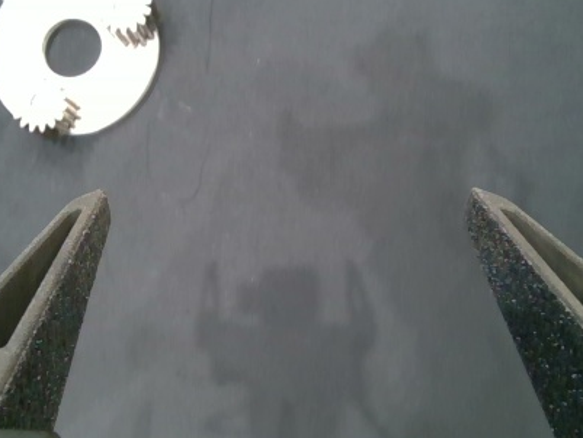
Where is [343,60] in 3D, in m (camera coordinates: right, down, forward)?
(0.039, -0.120, 0.366)

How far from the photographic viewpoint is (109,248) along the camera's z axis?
352mm

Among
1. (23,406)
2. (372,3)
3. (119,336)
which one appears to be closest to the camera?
(23,406)

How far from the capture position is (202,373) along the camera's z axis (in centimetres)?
34.7

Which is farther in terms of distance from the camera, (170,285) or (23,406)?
(170,285)

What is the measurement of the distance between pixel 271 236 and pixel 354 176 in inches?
3.00

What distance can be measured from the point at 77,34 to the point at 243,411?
1.051ft

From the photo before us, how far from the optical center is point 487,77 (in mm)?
367

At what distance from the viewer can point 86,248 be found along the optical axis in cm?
10.8

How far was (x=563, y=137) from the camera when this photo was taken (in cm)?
36.5

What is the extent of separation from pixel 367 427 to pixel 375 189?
173 mm

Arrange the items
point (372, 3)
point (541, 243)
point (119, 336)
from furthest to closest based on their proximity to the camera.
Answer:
1. point (372, 3)
2. point (119, 336)
3. point (541, 243)

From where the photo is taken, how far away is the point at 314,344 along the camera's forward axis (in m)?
0.350

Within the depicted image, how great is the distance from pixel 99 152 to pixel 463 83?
28.1 centimetres

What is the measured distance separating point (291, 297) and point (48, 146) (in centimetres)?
22.4

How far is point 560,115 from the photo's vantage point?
36.6cm

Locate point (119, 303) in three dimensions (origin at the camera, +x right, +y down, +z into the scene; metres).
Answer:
(-0.132, 0.065, 0.349)

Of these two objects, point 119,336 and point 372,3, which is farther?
point 372,3

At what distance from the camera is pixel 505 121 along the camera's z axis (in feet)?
1.196

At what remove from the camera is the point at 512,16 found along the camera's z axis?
1.216ft

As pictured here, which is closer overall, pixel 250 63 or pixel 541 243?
pixel 541 243

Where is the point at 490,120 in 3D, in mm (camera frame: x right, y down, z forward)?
(145, -73, 364)

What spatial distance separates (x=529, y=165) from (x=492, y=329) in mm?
123
